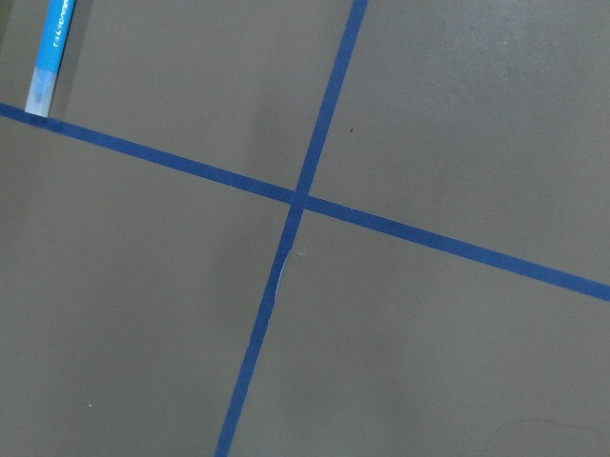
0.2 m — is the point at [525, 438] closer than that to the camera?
No
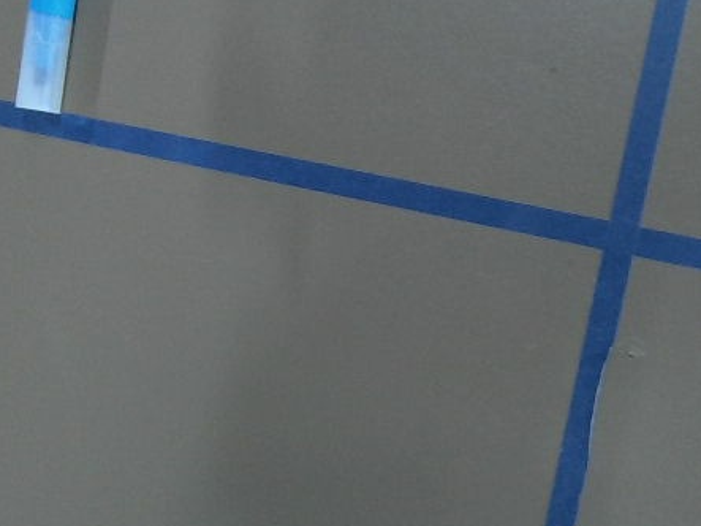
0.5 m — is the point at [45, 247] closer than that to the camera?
Yes
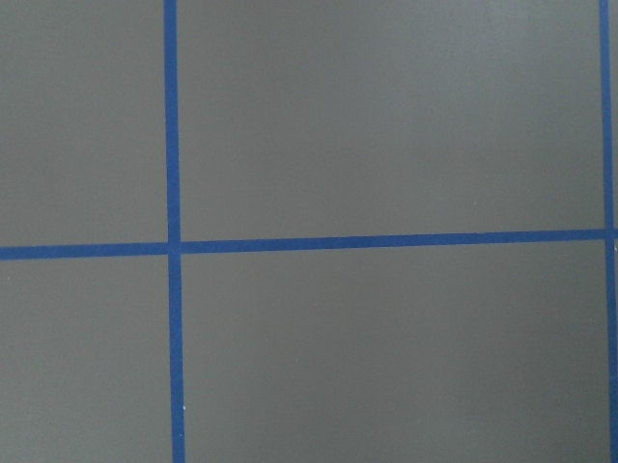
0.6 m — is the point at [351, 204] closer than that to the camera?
Yes
